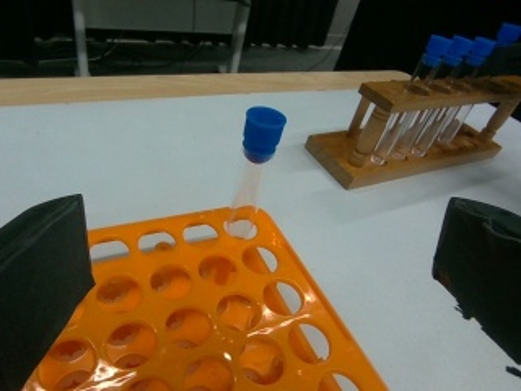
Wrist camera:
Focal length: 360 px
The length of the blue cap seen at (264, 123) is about 2.3 centimetres.
